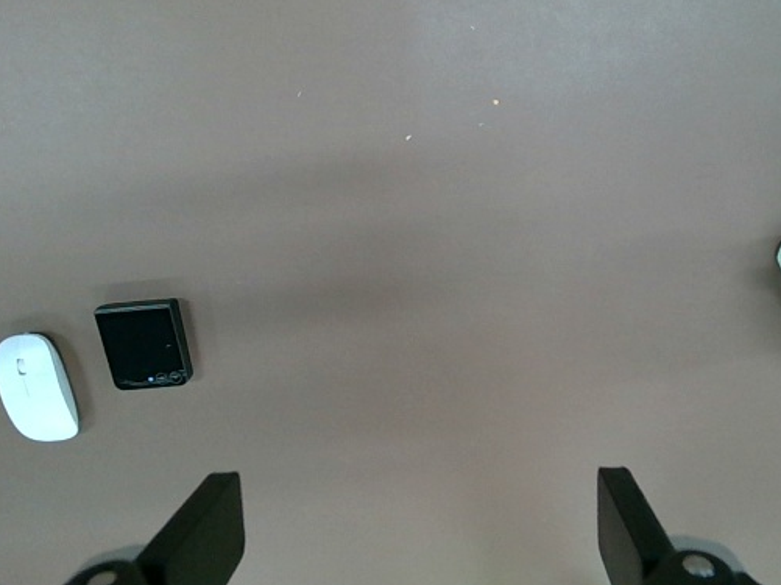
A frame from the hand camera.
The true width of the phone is 7.6 centimeters.
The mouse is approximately 6.1 centimeters in width.
